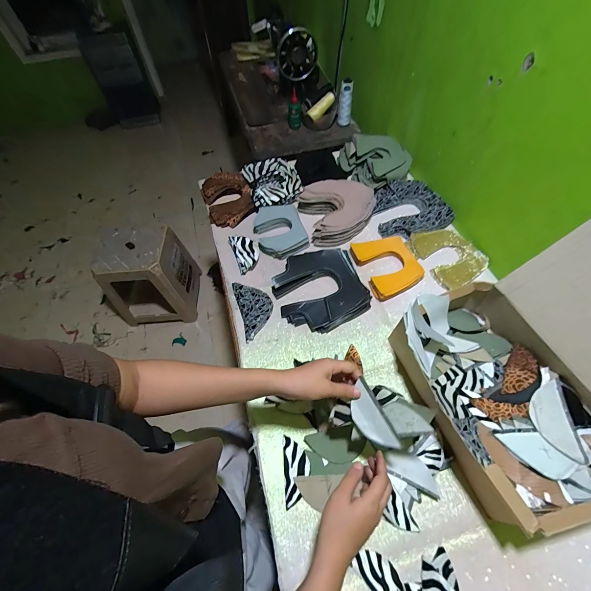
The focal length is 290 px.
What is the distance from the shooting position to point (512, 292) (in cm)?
49.5

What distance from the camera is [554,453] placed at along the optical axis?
1.371 feet

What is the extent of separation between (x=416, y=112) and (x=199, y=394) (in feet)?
2.79

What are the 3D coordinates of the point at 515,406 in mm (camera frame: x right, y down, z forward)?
(353, 178, 459)

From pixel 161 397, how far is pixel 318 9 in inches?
49.38

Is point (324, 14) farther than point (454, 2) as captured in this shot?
Yes

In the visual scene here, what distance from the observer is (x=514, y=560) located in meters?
0.40

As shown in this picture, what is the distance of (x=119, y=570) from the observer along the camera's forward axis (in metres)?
0.17

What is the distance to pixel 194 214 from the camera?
1730mm

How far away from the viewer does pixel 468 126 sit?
2.023 ft

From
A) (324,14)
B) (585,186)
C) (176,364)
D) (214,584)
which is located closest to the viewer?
(214,584)

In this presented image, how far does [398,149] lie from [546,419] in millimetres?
723

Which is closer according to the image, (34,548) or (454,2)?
(34,548)

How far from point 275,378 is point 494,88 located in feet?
2.16

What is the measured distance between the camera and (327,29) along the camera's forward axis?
3.353 ft

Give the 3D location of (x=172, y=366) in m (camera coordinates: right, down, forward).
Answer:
(-0.162, 0.093, 0.376)

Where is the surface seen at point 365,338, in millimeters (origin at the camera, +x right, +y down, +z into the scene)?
(145, 90, 591)

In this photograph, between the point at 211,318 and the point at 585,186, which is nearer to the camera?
the point at 585,186

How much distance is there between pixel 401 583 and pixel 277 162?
0.90m

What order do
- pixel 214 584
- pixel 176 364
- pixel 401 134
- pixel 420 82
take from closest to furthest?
pixel 214 584 → pixel 176 364 → pixel 420 82 → pixel 401 134

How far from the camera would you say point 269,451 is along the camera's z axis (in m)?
0.49

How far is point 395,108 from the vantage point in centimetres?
82.0

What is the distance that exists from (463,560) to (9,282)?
215.1 cm
